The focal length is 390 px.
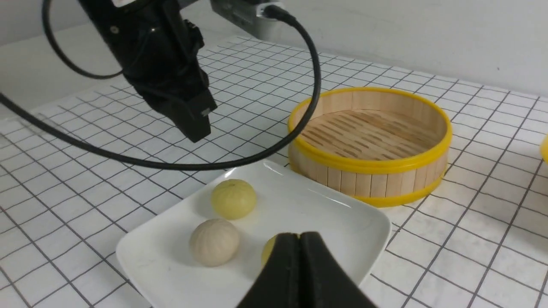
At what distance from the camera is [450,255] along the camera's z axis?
417 millimetres

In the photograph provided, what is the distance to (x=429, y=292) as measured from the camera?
1.246 feet

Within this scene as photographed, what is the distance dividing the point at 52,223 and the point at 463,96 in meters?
0.70

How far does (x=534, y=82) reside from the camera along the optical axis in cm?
71.8

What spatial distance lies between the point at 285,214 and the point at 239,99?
374mm

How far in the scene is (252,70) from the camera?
912 mm

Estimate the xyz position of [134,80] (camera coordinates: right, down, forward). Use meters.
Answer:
(-0.112, -0.062, 0.296)

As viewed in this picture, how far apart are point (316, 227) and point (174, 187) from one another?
21.5 cm

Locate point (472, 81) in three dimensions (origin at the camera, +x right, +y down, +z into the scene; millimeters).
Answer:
(384, -161, 787)

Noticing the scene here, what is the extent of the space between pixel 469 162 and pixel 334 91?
0.728ft

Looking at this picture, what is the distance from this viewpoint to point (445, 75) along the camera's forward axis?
2.698ft

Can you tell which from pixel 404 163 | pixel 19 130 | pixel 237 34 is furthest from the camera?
pixel 237 34

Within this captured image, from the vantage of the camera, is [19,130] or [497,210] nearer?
[497,210]

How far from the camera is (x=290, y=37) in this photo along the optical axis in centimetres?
103.9

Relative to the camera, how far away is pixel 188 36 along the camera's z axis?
0.30m

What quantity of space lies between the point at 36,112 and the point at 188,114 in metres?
0.63

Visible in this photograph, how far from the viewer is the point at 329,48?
3.218 ft

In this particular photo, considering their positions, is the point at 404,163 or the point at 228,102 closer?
the point at 404,163

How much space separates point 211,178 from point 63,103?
0.46 metres

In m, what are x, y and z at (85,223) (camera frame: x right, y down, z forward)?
(-0.247, 0.078, 0.492)

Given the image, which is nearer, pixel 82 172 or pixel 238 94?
pixel 82 172

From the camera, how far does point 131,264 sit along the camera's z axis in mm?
415

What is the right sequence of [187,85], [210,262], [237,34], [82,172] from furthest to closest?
[237,34] > [82,172] > [210,262] > [187,85]
